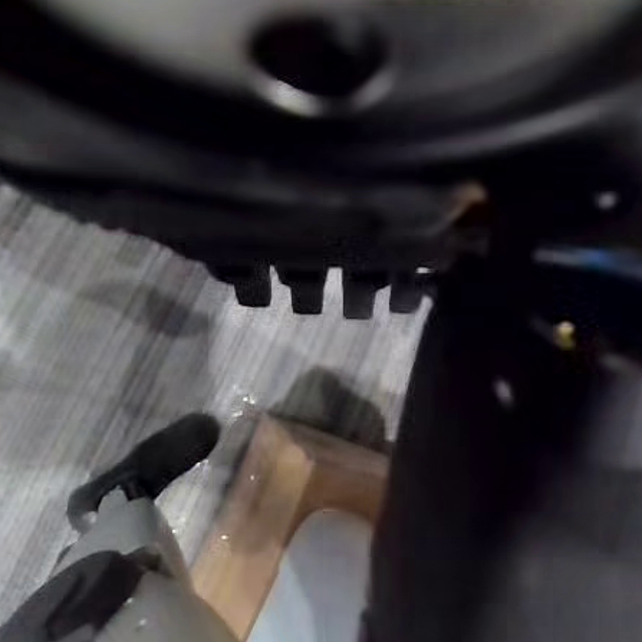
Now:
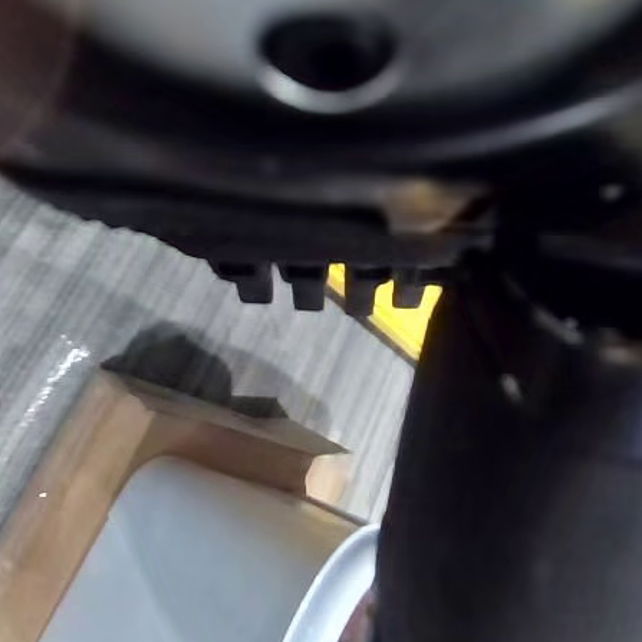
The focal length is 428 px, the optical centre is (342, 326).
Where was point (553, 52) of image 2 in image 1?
on the gripper
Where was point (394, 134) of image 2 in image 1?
on the gripper
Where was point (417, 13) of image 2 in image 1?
moved
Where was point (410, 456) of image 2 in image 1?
on the gripper
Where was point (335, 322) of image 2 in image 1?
hidden
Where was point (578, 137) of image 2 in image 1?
on the gripper
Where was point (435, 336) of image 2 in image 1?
on the gripper
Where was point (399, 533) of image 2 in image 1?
on the gripper
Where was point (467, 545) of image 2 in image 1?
on the gripper
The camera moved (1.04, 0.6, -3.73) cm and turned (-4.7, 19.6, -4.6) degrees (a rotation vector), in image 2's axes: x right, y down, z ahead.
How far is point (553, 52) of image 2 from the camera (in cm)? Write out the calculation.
Same point in image 1: it moves with the camera, so can't triangulate
Depth ≈ 4.6 cm
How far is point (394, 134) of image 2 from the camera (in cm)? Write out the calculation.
Same point in image 1: it moves with the camera, so can't triangulate
Depth ≈ 5.0 cm
